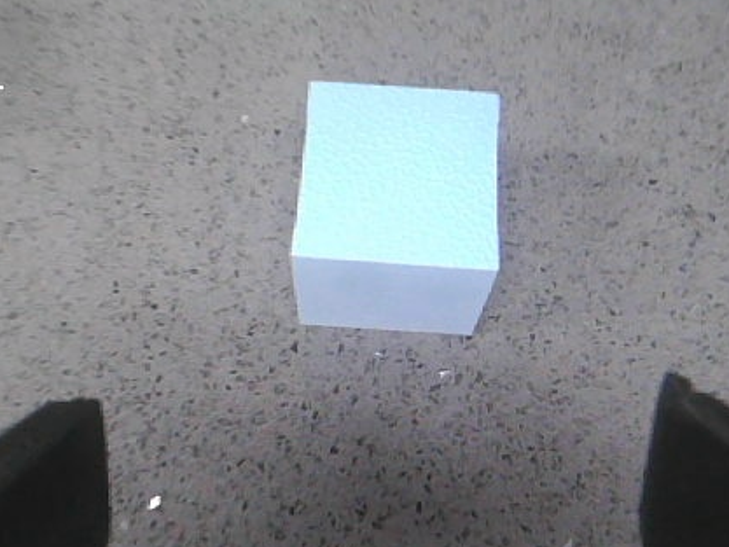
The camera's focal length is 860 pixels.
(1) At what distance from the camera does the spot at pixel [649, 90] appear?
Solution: It's 338 millimeters away.
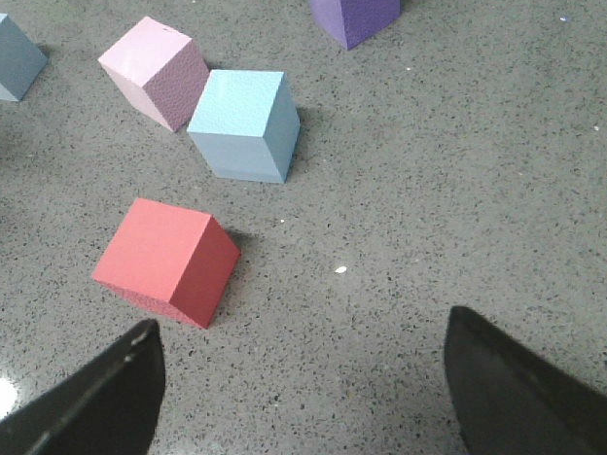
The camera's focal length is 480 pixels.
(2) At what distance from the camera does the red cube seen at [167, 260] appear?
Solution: It's 300 millimeters away.
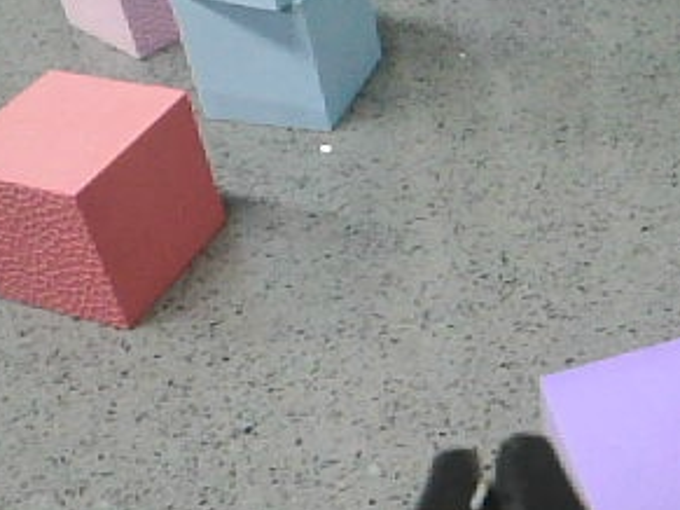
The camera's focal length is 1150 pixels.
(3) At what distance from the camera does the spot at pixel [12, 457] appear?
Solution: It's 379 millimeters away.
